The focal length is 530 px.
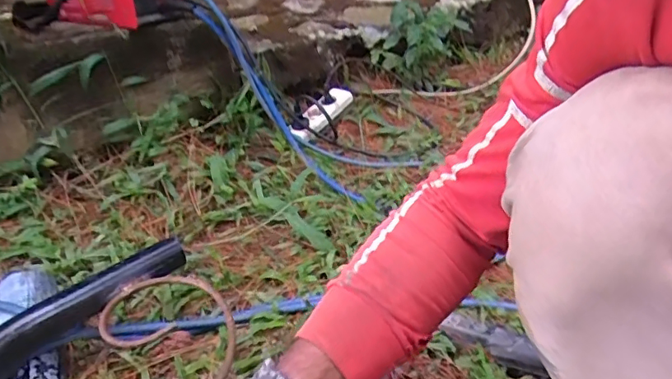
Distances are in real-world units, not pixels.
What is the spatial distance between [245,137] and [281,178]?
13.0 cm

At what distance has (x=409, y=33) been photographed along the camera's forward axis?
3.835ft

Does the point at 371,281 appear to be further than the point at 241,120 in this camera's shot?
No

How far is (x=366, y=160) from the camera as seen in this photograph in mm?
1051

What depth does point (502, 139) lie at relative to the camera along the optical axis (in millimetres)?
349

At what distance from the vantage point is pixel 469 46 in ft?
4.566

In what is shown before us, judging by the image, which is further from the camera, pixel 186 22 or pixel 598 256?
pixel 186 22

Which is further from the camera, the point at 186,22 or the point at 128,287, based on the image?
the point at 186,22

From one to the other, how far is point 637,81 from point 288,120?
88.9 centimetres

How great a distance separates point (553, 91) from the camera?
307 millimetres

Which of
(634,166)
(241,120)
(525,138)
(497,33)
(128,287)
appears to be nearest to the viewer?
(634,166)

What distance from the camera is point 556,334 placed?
0.283 meters

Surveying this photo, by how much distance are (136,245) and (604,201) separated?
72.1 centimetres

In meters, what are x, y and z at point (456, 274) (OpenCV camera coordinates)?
(0.093, 0.066, 0.408)

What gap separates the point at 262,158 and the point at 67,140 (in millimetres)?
341

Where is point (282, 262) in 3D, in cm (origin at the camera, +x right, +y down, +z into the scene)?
(-8.2, 11.1, 80.2)

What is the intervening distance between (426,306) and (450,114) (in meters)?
0.856

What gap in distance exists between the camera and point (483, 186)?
0.371 m

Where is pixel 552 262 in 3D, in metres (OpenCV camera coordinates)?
(0.104, 0.035, 0.254)

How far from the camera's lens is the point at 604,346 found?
0.264 meters

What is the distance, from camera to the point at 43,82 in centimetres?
83.0

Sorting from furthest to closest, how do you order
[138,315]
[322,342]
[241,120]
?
[241,120], [138,315], [322,342]

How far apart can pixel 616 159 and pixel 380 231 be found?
0.662 ft
